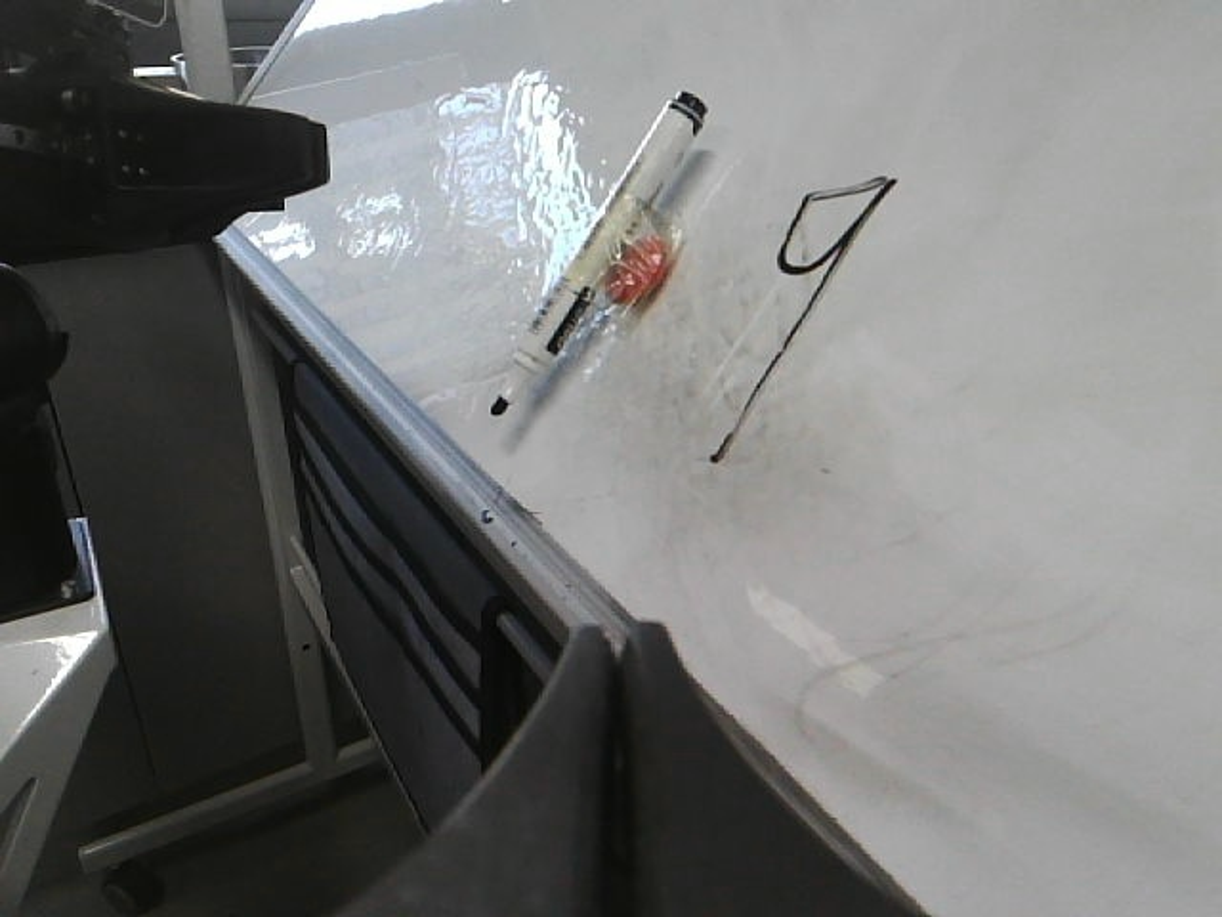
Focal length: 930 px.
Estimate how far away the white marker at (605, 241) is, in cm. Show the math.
True size ≈ 14.3 cm
Edge pixels: (500, 413), (695, 96)
Size in the image = √((695 - 500)² + (413 - 96)²) = 372 px
Depth = focal length · true size / size in the image = 930 · 14.3 / 372 = 35.8 cm
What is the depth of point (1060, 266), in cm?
24.2
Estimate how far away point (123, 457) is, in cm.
100.6
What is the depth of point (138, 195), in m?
0.32
